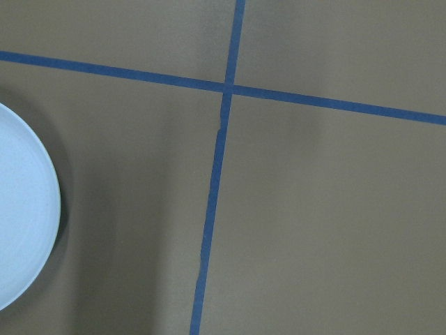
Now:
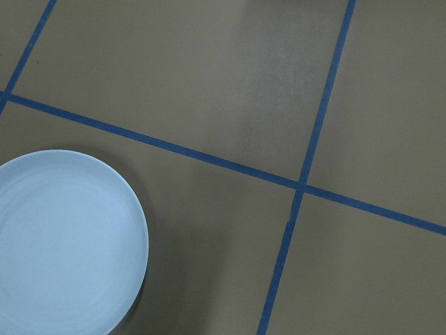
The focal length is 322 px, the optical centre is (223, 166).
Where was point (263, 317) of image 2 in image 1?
[205, 234]
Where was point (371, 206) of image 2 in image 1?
[307, 97]
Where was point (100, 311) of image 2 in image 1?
[24, 261]
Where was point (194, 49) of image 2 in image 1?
out of view
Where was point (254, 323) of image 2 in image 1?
[197, 242]
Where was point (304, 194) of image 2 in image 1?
[232, 96]
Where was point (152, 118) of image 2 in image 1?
[38, 34]
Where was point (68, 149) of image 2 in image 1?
out of view
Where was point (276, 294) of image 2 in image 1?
[216, 209]
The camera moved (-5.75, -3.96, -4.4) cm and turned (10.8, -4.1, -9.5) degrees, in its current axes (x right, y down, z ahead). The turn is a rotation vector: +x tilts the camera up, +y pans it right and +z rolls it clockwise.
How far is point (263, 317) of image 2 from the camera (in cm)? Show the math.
Same point in image 1: (205, 234)
Lens distortion: small
Without the rotation = (205, 234) rotated by (-10.8, 4.1, 9.5) degrees = (211, 298)
Shift in x = 211 - 263 = -52 px
Pixels from centre = 211 - 223 = -12 px
Depth = (focal length · move right - pixels from centre · move ahead) / shift = (322 · (-5.75) - (-12) · (-4.4)) / (-52) = (-1851.5 - 52.8) / (-52) = -1904.3 / (-52) = 36.6 cm
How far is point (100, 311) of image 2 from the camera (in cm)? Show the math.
Same point in image 1: (24, 261)
Lens distortion: small
Without the rotation = (24, 261) rotated by (-10.8, 4.1, 9.5) degrees = (25, 291)
Shift in x = 25 - 100 = -75 px
Pixels from centre = 25 - 223 = -198 px
Depth = (focal length · move right - pixels from centre · move ahead) / shift = (322 · (-5.75) - (-198) · (-4.4)) / (-75) = (-1851.5 - 871.2) / (-75) = -2722.7 / (-75) = 36.3 cm
